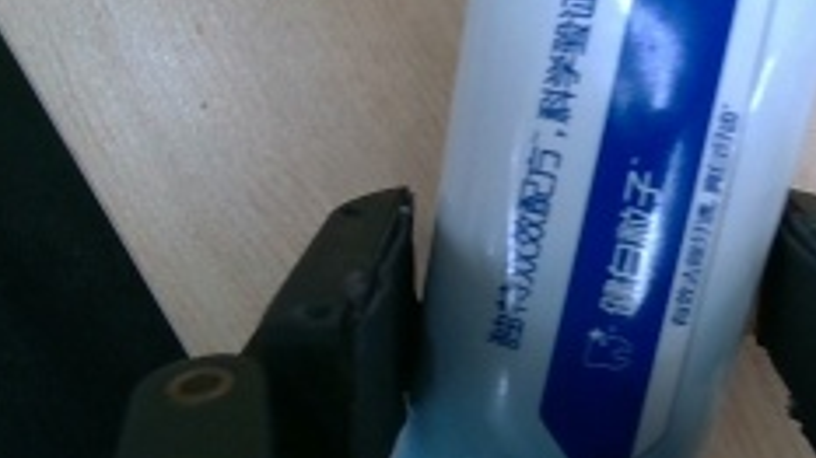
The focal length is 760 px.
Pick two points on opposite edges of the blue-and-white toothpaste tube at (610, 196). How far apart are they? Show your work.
Real size ≈ 3.4 cm
Edges: (445, 170), (774, 222)
Size in pixels = sqrt((774 - 445)^2 + (222 - 170)^2) = 333 px
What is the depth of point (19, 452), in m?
0.128
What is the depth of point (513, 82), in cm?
7.5
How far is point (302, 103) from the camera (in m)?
0.114
